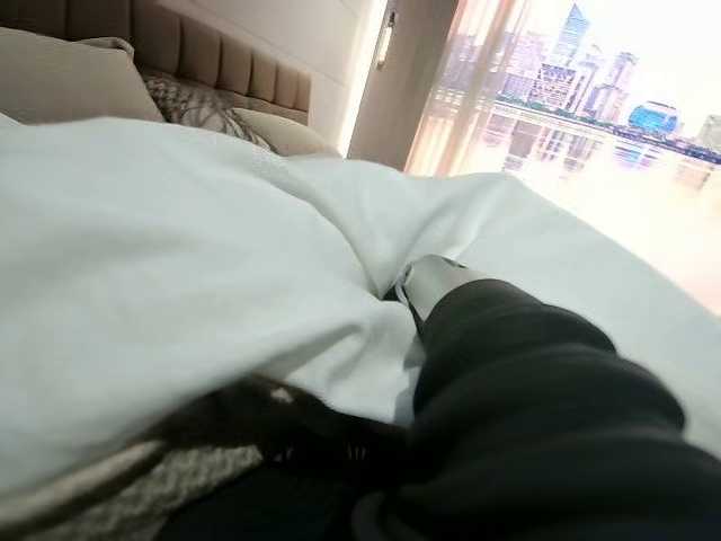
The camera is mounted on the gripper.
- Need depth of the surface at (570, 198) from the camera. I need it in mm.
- Maybe 2348 mm.
